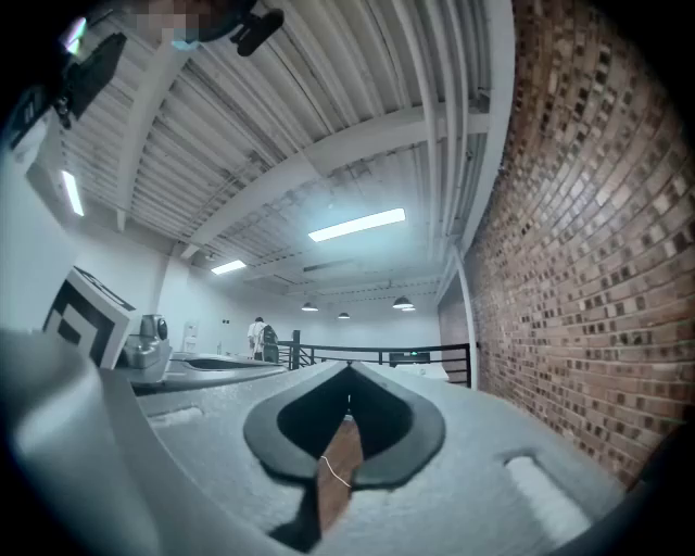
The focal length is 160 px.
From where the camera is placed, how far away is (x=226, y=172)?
1580mm

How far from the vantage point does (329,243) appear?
3381mm

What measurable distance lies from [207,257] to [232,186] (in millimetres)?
1740

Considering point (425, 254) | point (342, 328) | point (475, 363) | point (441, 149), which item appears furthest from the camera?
point (342, 328)

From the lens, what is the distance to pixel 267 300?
5.495 metres

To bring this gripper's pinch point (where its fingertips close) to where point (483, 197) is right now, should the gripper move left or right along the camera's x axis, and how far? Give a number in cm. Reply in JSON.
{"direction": "right", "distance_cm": 144.1}

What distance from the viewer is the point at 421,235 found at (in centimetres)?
268.0

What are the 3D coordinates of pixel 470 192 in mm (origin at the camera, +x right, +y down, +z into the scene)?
(1766, -1269, 1907)

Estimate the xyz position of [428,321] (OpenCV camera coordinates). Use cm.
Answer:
(341.5, 181.8, 659.3)

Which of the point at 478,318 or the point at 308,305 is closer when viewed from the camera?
the point at 478,318

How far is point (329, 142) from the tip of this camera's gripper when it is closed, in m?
1.783

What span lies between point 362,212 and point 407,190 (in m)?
0.772

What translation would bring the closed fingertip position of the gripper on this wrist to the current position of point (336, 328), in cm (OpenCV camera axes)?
(-62.2, 228.3, 759.4)

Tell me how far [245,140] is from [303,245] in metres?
2.335

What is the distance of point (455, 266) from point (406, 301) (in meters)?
1.454

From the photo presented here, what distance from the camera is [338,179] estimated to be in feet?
6.194

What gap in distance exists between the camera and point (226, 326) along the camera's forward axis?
3.971 m

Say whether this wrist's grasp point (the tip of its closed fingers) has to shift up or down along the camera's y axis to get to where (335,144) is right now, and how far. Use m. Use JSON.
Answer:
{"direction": "up", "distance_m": 1.288}

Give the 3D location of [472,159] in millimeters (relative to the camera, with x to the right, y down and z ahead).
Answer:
(1470, -1438, 1414)

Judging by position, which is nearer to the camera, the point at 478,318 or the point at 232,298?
the point at 478,318

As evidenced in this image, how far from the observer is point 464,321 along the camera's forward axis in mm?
2875

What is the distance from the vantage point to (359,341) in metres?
7.349

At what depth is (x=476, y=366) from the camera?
1.862 meters

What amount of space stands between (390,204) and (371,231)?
732mm

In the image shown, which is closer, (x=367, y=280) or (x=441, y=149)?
(x=441, y=149)

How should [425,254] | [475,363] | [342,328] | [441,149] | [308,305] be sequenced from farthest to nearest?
1. [342,328]
2. [308,305]
3. [425,254]
4. [475,363]
5. [441,149]

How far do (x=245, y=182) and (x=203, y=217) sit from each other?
4.412 feet
